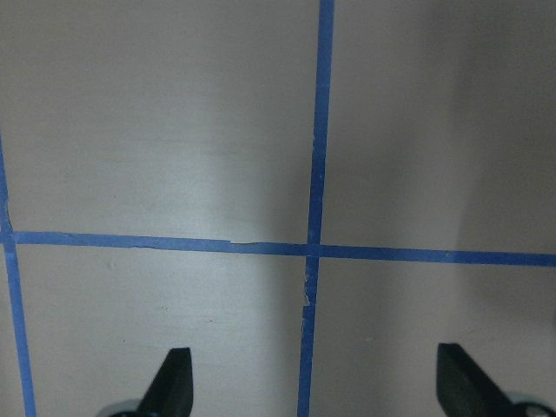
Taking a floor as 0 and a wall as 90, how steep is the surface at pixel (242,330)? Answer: Approx. 0°.
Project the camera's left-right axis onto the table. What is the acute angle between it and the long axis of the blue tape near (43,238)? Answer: Approx. 2°.
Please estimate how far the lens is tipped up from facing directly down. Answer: Approx. 13°.
